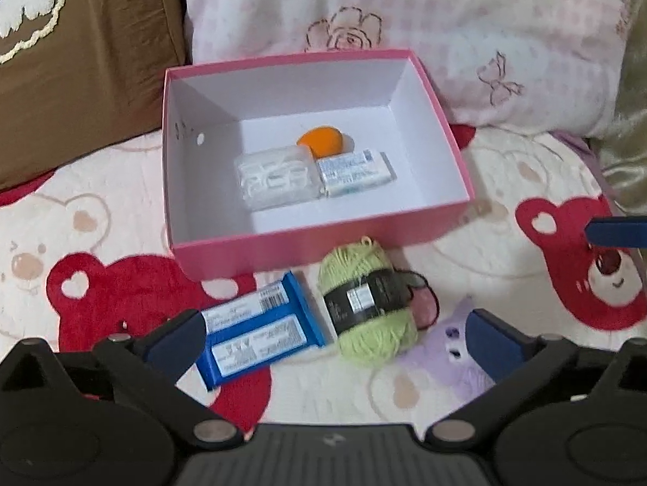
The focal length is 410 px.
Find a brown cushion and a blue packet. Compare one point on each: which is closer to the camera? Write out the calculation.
Brown cushion: pixel (35, 45), depth: about 34.0 cm
Blue packet: pixel (252, 330), depth: about 38.1 cm
Compare the depths: 34.0 < 38.1
Closer to the camera: brown cushion
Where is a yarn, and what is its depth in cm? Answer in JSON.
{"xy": [376, 340], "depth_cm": 34.7}
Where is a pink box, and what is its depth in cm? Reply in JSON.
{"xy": [225, 111], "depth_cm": 47.7}
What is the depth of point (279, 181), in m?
0.445
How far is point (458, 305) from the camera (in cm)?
42.0
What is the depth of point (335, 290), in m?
0.372
